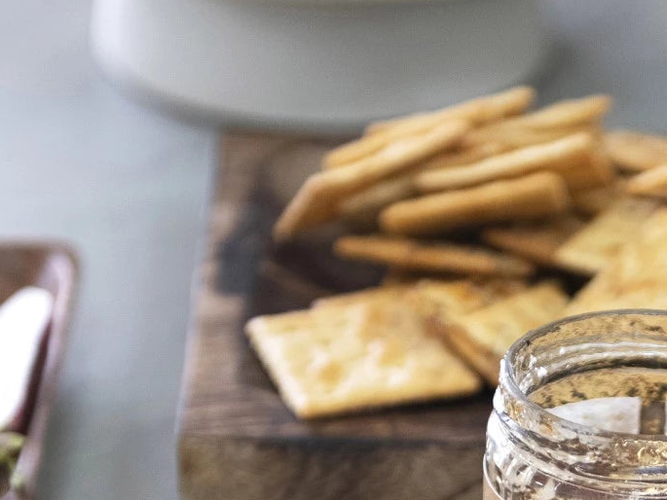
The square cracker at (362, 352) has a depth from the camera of 78.7cm.
